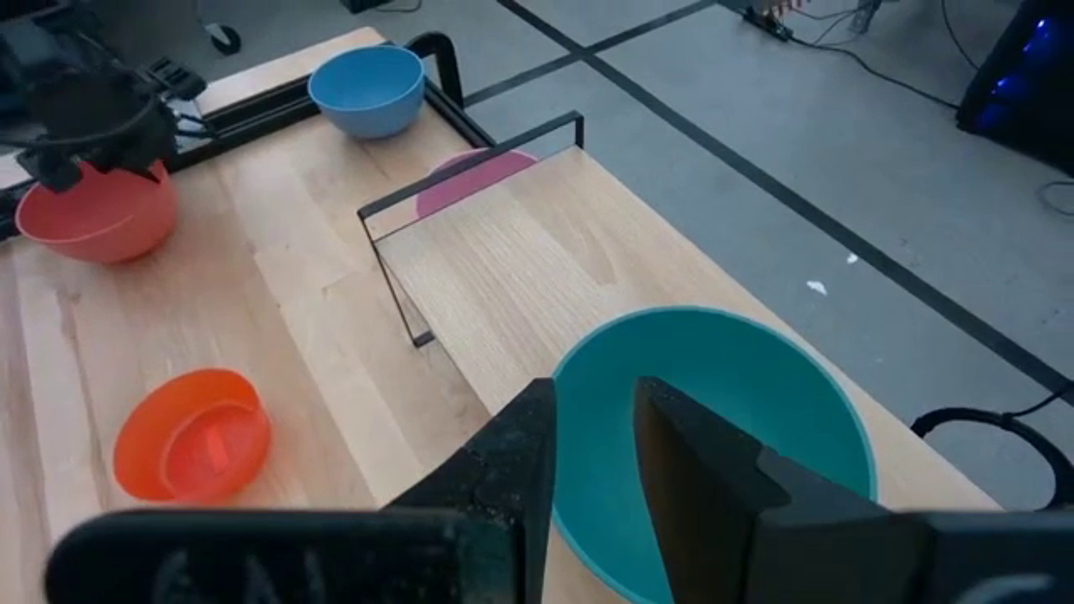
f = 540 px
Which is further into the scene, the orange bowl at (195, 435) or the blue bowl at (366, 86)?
The blue bowl.

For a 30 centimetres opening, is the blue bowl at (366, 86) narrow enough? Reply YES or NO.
YES.

